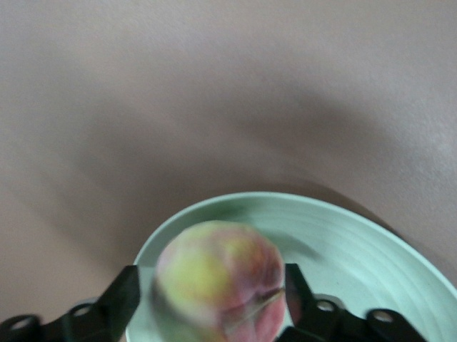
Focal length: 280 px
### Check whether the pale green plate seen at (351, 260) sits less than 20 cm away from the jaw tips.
yes

